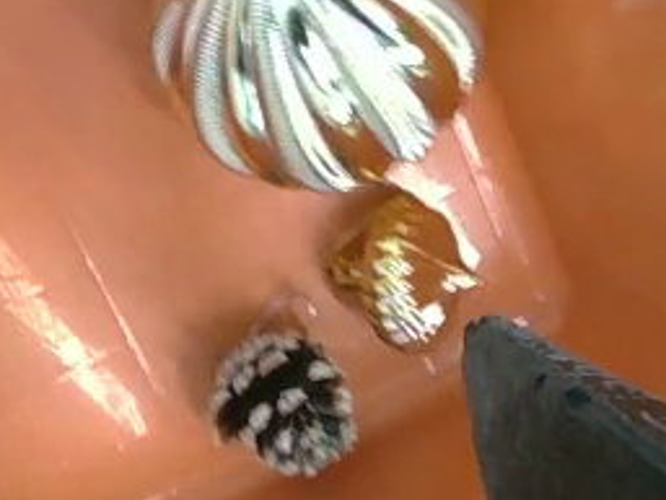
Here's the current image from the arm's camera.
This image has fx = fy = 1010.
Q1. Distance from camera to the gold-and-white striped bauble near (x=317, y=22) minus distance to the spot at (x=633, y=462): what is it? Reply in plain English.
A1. 109 mm behind.

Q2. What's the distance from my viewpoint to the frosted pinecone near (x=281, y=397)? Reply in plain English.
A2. Roughly 264 mm.

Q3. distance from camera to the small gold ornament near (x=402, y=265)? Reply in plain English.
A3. The depth is 265 mm.

